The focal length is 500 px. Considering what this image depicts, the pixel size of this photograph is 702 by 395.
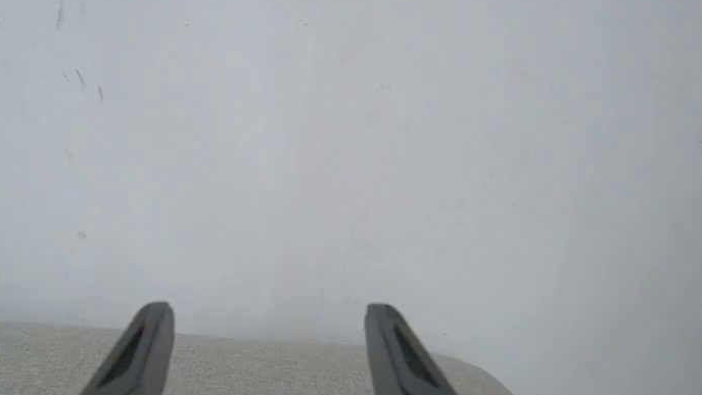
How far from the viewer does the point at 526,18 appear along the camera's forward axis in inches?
21.14

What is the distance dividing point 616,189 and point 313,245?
0.350 m

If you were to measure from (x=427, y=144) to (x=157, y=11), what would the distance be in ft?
0.978

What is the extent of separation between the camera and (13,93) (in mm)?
458

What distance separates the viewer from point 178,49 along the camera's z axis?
477 millimetres

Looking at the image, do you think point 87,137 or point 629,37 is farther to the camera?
point 629,37

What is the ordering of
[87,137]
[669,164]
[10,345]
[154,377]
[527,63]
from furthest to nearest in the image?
[669,164], [527,63], [87,137], [10,345], [154,377]

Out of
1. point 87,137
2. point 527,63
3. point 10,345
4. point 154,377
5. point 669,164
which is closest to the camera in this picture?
point 154,377

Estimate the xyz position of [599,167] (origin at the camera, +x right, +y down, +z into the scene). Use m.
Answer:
(0.271, -0.030, 0.608)

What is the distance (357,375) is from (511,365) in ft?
1.059

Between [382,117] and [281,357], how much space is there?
10.35 inches

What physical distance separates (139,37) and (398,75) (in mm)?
252

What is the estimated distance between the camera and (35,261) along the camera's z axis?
0.515 meters

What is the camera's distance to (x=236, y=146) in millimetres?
519

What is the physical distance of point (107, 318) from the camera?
21.79 inches

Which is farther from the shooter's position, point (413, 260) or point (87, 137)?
point (413, 260)

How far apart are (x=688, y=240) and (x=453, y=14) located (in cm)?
41.2

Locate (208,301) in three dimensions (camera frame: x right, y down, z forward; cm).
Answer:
(-16.7, 12.2, 57.1)

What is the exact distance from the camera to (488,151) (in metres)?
0.575

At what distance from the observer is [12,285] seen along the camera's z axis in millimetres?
518

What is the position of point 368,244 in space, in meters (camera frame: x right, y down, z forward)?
(0.019, 0.054, 0.586)

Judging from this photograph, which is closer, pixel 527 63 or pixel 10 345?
pixel 10 345

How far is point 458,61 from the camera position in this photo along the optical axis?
1.761 ft
